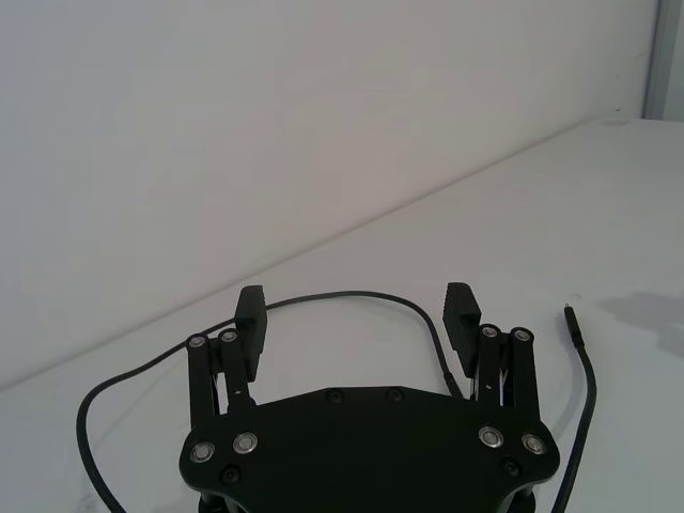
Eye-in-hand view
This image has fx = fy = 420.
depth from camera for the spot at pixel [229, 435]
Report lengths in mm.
Approximately 104 mm
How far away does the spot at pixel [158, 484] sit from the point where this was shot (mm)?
Approximately 290 mm
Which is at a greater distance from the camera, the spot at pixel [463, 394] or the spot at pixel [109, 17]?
The spot at pixel [109, 17]
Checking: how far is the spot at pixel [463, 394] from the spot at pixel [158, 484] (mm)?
Approximately 221 mm
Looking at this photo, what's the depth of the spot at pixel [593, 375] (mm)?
Approximately 272 mm
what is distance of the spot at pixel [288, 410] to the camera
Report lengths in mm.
Approximately 110 mm
